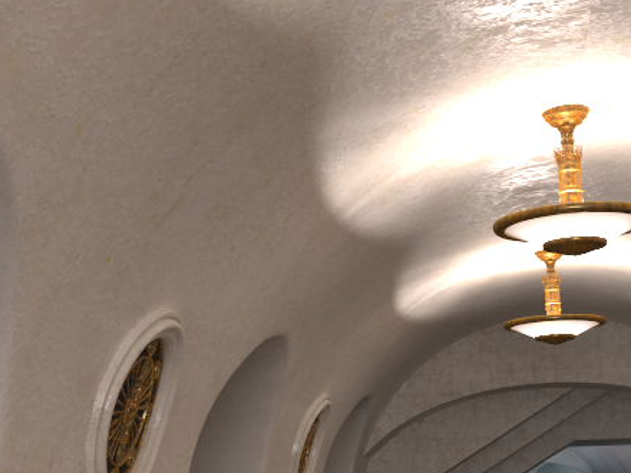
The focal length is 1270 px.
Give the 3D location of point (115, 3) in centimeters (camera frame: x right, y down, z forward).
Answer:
(-72, -84, 461)

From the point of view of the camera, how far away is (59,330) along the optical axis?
5821 mm

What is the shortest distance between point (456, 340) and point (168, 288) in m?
11.1

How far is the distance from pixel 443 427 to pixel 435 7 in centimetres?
1282

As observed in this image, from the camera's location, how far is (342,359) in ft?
42.1

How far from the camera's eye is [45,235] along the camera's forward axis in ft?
17.3

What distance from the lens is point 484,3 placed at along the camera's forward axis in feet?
21.2

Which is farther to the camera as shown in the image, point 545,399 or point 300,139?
point 545,399

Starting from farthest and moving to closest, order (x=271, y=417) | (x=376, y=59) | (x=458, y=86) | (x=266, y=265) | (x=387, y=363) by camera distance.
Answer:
(x=387, y=363)
(x=271, y=417)
(x=266, y=265)
(x=458, y=86)
(x=376, y=59)

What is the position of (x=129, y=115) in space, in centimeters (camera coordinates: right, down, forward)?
(-78, -51, 533)

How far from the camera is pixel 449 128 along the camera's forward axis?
830cm

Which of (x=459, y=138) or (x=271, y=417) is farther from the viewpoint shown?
(x=271, y=417)

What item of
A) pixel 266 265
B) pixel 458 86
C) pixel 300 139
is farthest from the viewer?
pixel 266 265

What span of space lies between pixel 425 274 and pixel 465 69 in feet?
17.3

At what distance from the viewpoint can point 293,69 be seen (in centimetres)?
621

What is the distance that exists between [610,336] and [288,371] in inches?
308

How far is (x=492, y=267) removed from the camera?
13511 mm

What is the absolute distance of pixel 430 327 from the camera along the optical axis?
1551cm

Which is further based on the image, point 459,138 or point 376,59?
point 459,138

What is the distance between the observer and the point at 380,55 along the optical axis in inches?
261

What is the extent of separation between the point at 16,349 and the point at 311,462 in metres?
8.26

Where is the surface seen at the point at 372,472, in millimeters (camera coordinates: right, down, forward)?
(824, 3440, 18509)

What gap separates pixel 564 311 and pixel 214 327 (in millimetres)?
9956
